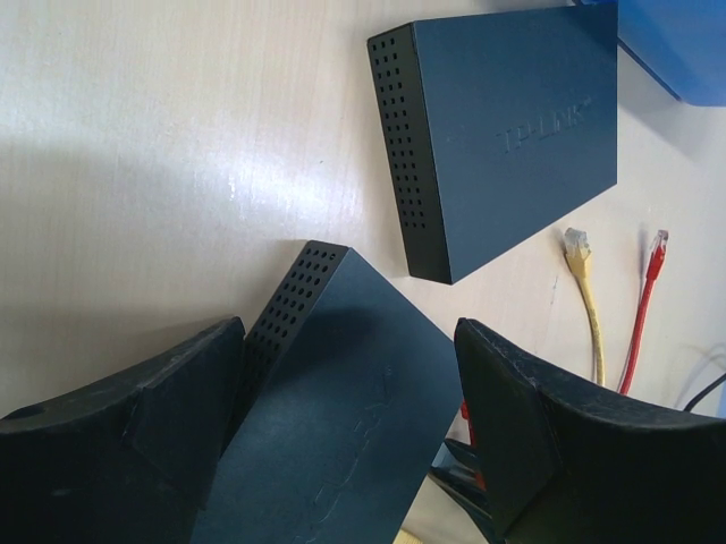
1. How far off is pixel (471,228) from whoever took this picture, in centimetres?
18.5 centimetres
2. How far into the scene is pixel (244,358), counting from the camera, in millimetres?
147 millimetres
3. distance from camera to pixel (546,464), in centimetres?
7.5 centimetres
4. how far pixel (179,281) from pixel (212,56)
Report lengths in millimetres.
69 millimetres
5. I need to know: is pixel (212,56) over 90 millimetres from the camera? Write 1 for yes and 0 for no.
1
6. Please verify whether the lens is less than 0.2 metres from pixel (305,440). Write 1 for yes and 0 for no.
1
